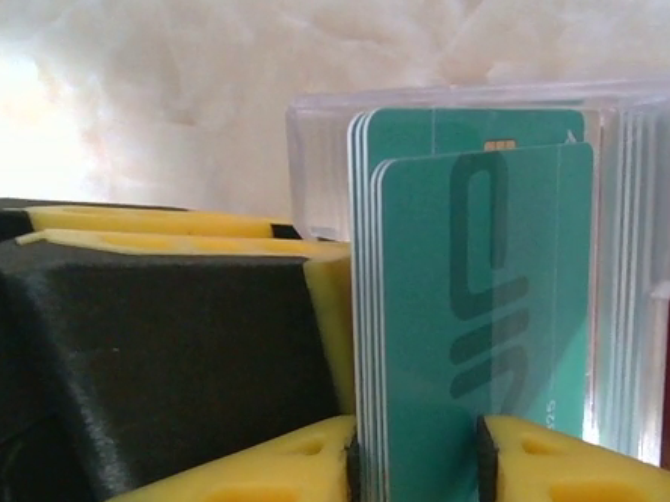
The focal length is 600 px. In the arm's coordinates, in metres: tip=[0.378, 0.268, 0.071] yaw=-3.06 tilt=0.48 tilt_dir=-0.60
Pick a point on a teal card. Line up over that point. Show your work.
Teal card: pixel (485, 229)
Spot straight below the gripper: (423, 444)
Error right in the picture ≈ 0.009 m
Error up in the picture ≈ 0.034 m
Picture right, in the arm's axes = (cos(yaw), sin(yaw)) = (cos(-3.06), sin(-3.06)) = (-0.997, -0.082)
Picture up, in the arm's axes = (-sin(yaw), cos(yaw)) = (0.082, -0.997)
Move = error right × picture right + error up × picture up = 0.009 × (-0.997, -0.082) + 0.034 × (0.082, -0.997) = (-0.006, -0.035) m
Goal = tip + move = (0.378, 0.268) + (-0.006, -0.035) = (0.372, 0.233) m
Length of the move = √((-0.006)² + (-0.035)²) = 0.036 m
Lined up before moving (within 0.02 m)? 0.036 ≥ 0.02, so no
